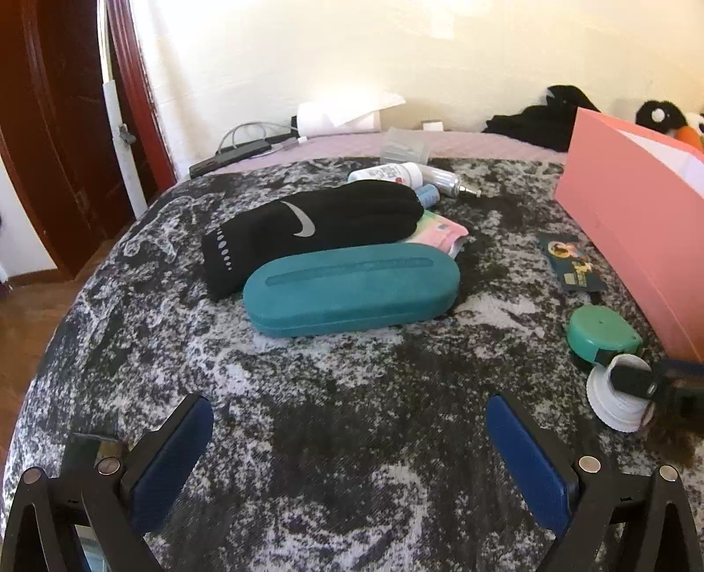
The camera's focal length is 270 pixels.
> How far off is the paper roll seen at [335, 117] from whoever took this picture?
49.8 cm.
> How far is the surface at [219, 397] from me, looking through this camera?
19.0 cm.
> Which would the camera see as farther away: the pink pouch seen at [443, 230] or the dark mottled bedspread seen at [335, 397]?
The pink pouch.
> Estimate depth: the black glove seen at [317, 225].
26.4 cm.
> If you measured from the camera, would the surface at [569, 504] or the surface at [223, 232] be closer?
The surface at [569, 504].
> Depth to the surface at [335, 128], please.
50.5 cm.
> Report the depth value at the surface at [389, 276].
21.4 cm.
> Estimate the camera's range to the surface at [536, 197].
31.4 cm.
